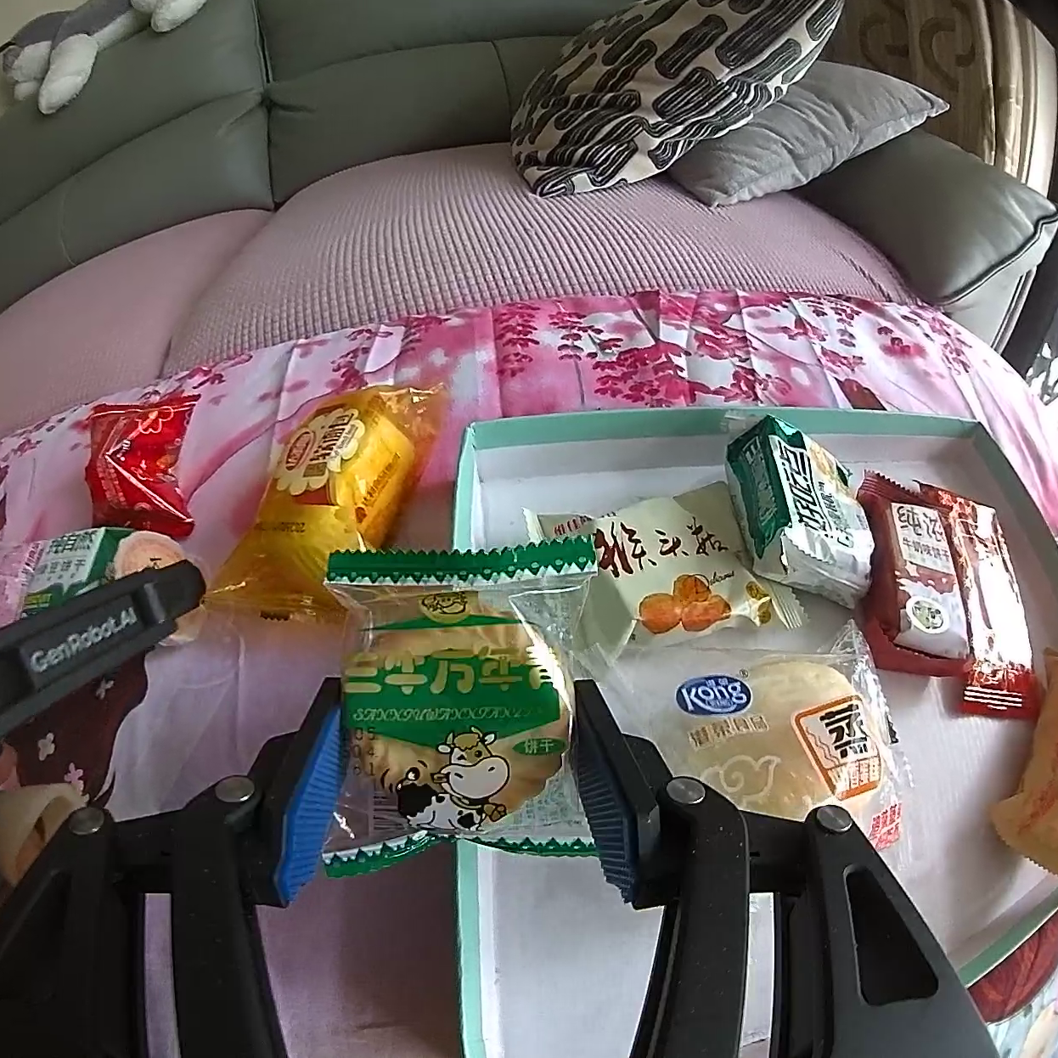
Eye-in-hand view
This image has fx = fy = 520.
Q: From where this photo was taken, how far away is the red packet at (135, 439)? Reply in plain English.
A: The depth is 0.207m.
Q: From where this photo was taken, how far away is the yellow packet at (347, 469)? Reply in plain English.
A: The depth is 0.172m.
Q: Ignore everything else; how wide is the yellow packet at (347, 469)? Reply in plain English.
A: 0.049m, roughly.
